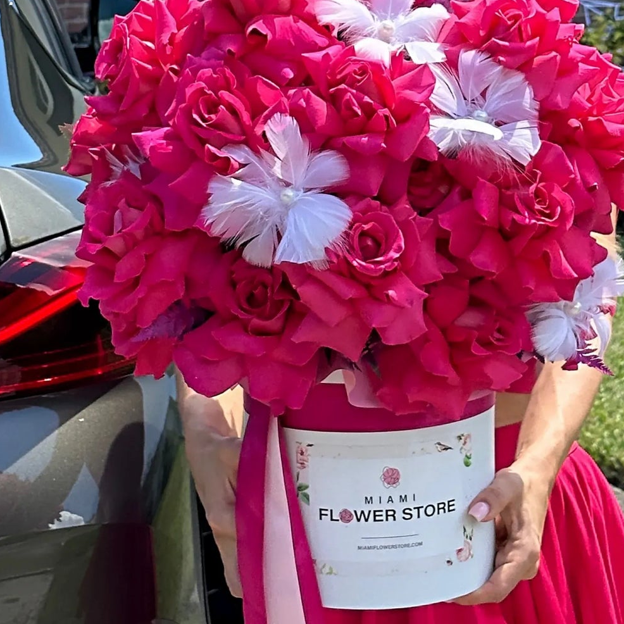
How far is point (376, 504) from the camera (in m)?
1.302
